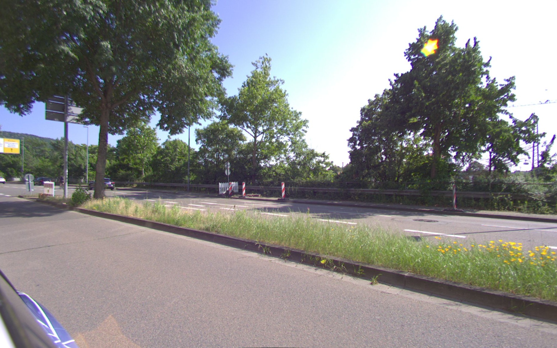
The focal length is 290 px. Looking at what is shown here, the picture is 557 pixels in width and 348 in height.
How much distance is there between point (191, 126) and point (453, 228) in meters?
13.5

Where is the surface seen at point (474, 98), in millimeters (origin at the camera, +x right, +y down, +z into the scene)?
(9745, -3544, 14094)

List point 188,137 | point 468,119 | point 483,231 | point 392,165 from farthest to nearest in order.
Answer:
1. point 188,137
2. point 392,165
3. point 468,119
4. point 483,231

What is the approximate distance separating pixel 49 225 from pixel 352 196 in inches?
614

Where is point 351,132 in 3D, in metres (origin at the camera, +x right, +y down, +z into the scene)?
(5.73, -2.92, 21.36)

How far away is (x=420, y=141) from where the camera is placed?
2092 cm

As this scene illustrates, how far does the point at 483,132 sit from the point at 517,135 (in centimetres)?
196

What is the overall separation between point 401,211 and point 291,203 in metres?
7.22

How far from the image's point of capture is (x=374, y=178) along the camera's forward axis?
61.6 feet

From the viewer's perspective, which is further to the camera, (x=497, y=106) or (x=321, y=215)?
(x=497, y=106)

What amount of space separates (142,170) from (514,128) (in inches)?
1707

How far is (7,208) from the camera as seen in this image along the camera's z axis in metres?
14.5

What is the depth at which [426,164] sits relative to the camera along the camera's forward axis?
18.5 m

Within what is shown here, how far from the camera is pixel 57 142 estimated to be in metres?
59.7

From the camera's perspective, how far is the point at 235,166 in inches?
1109

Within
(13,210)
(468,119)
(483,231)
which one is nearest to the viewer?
(483,231)

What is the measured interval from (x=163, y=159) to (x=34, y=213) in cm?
2824

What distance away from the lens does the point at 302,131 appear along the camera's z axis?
29.7 meters

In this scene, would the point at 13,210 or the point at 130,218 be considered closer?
the point at 130,218

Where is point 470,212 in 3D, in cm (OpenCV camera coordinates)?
(897, 176, 1326)

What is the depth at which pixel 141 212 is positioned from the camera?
10.6 meters

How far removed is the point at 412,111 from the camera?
15.6 meters

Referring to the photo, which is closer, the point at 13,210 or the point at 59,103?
the point at 13,210
